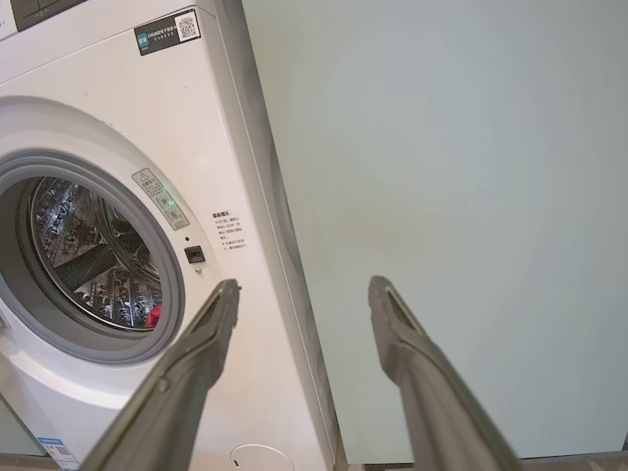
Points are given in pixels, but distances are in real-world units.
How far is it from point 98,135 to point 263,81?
0.204 m

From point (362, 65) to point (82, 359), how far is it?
1.962ft

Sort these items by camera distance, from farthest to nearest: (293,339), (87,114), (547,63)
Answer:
(293,339) > (87,114) > (547,63)

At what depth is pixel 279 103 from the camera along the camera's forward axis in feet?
1.034

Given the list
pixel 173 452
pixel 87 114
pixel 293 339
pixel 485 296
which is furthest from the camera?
pixel 293 339

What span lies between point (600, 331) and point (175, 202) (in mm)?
533

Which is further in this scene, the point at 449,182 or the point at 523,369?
the point at 523,369

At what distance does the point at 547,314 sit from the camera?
381 millimetres

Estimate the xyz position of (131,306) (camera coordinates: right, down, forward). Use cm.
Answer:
(-38.8, 15.1, 66.1)

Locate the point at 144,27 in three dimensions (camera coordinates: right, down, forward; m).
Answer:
(-0.163, -0.202, 0.295)

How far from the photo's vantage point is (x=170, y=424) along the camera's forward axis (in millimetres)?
61

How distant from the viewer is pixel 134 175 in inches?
14.49

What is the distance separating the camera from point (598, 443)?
45.6 cm

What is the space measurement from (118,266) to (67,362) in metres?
0.286

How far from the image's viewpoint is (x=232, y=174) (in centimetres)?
33.8

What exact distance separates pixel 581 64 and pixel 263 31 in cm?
29.2

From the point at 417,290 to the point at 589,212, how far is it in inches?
7.56

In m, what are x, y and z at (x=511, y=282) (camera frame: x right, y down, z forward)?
(0.225, 0.053, 0.370)

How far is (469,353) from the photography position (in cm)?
41.0

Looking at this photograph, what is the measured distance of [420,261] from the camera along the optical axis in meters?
0.368

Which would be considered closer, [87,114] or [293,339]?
[87,114]

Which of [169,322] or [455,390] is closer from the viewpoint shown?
[455,390]

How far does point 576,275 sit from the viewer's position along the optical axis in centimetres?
36.1
